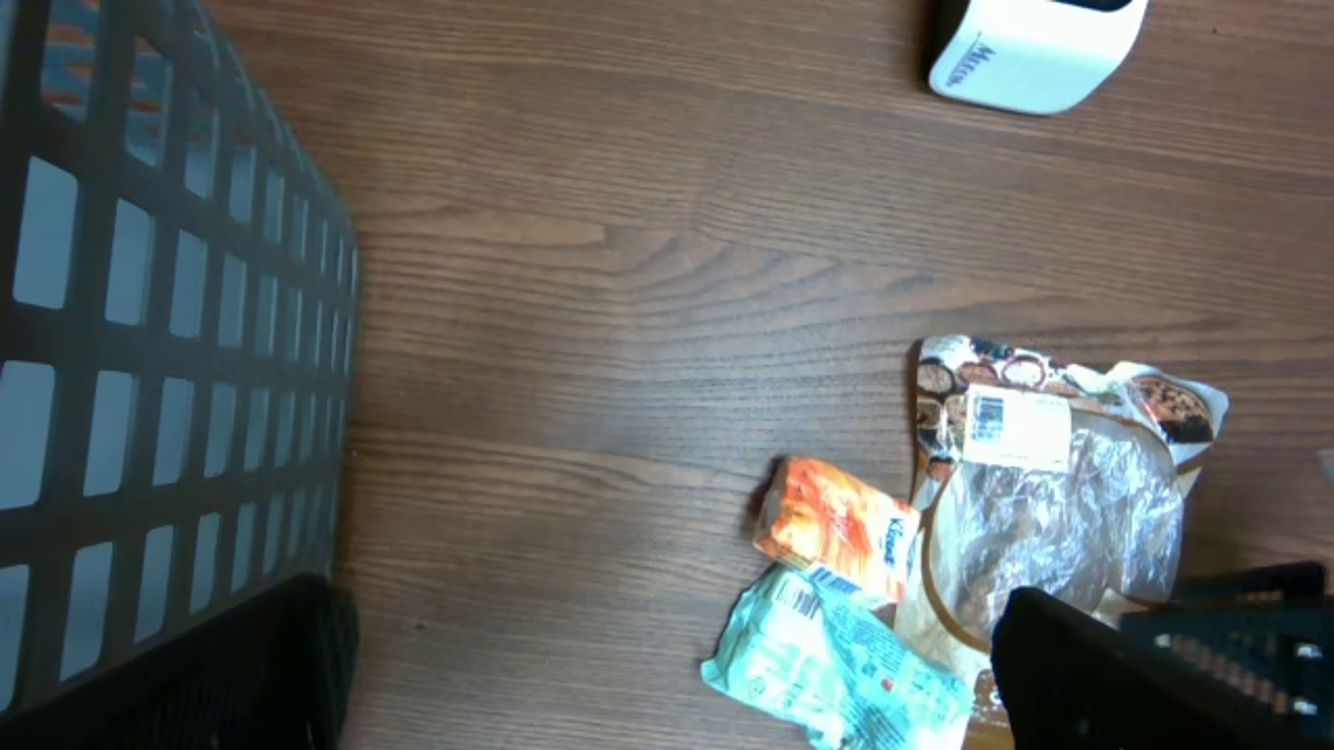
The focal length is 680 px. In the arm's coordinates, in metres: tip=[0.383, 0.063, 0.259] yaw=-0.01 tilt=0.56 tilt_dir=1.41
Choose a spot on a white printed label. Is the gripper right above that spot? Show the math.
White printed label: pixel (1016, 436)
Spot straight below the gripper: (618, 488)
Offset right in the picture ≈ 0.200 m
Offset up in the picture ≈ 0.029 m
Picture right, in the arm's axes = (cos(yaw), sin(yaw)) = (cos(-0.01), sin(-0.01)) = (1.000, -0.010)
Picture up, in the arm's axes = (-sin(yaw), cos(yaw)) = (0.010, 1.000)
Move = offset right · picture right + offset up · picture up = 0.200 · (1.000, -0.010) + 0.029 · (0.010, 1.000) = (0.200, 0.027) m
New position = tip + move = (0.383, 0.063) + (0.200, 0.027) = (0.583, 0.090) m
Length of the move = √(0.200² + 0.027²) = 0.202 m
Lined up (within 0.02 m)? 0.202 ≥ 0.02, so no
